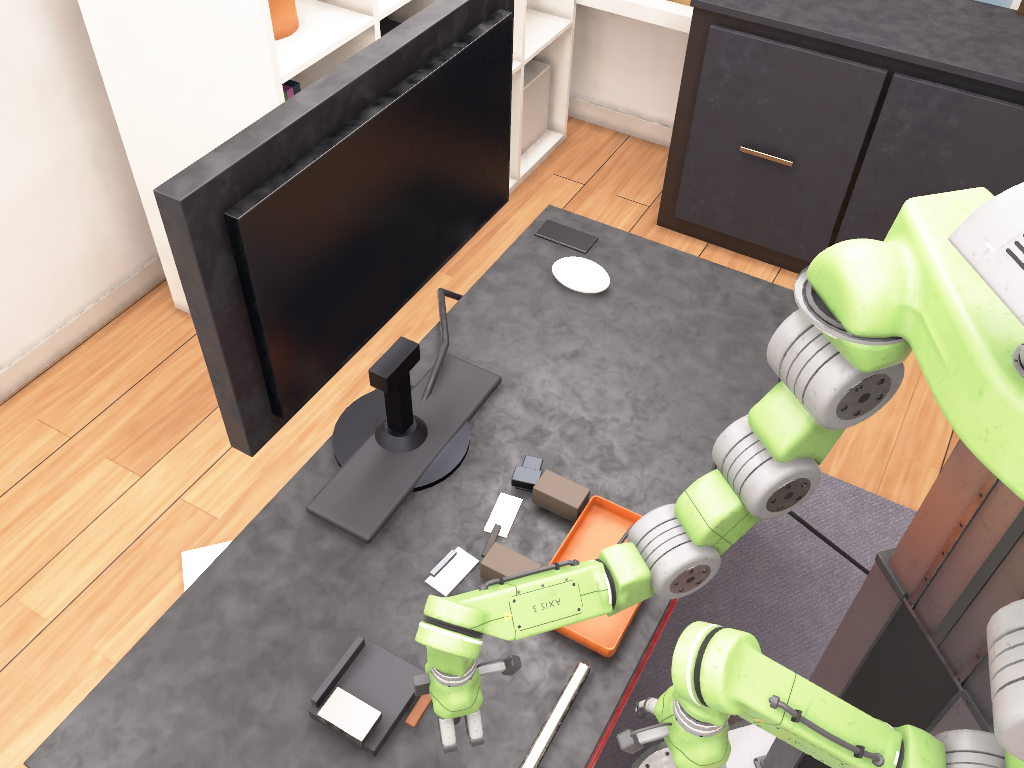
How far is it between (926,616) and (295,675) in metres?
0.914

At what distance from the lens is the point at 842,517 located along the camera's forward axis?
253.5cm

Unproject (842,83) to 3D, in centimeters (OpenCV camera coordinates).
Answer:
(99.4, -90.4, 276.1)

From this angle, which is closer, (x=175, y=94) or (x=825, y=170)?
(x=175, y=94)

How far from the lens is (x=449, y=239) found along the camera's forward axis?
59.26 inches

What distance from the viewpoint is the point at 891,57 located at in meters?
2.656

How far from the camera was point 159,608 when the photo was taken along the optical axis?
2.309 metres

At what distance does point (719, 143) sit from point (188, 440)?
6.421 feet

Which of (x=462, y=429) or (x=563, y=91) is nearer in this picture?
(x=462, y=429)

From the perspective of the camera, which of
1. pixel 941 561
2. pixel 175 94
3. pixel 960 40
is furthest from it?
pixel 960 40

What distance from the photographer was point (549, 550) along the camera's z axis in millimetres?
1584

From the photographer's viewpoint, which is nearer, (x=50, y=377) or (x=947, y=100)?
(x=947, y=100)

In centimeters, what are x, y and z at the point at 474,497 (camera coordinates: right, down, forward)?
(-6.8, 20.5, 165.8)

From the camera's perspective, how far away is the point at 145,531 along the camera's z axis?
2.466 meters

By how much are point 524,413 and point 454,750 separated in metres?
0.730

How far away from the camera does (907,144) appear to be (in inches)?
109.37

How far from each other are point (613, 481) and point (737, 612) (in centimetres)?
84.0

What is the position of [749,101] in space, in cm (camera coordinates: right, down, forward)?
(76.2, -90.7, 294.7)

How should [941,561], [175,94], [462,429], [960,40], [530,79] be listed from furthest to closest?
[530,79] → [960,40] → [175,94] → [462,429] → [941,561]

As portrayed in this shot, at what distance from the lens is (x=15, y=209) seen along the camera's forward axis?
2577 mm

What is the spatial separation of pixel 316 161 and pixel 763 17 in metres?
2.106

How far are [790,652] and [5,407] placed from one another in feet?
7.666

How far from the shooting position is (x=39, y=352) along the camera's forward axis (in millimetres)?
2830
